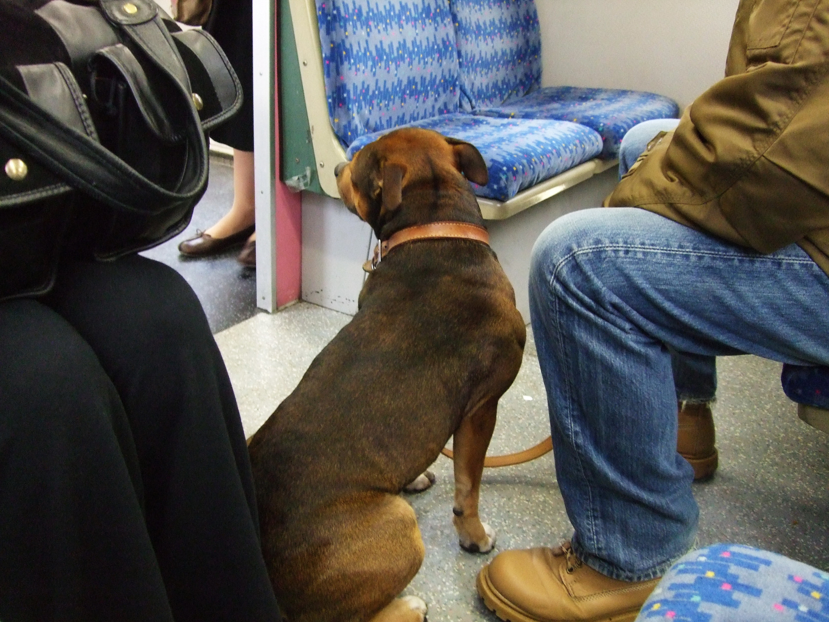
**Question:** Give me a length estimate for the seat cushion seen at (513, 148). Answer in meters.
**Answer:** ~0.42 m

